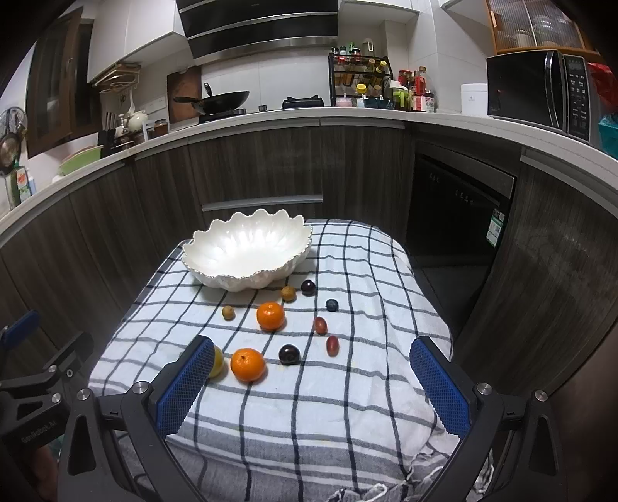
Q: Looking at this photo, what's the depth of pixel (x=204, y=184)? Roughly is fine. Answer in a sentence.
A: It's roughly 39 inches from the lens.
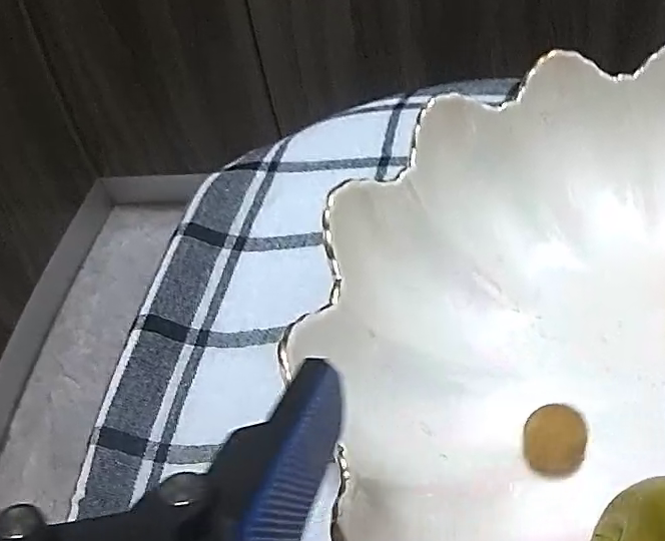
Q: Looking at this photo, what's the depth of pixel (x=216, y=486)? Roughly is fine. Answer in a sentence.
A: It's roughly 3 inches from the lens.
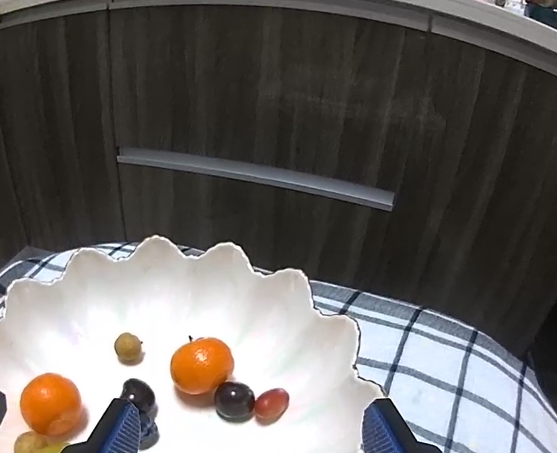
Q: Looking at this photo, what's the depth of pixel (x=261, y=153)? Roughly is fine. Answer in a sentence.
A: It's roughly 30 inches from the lens.
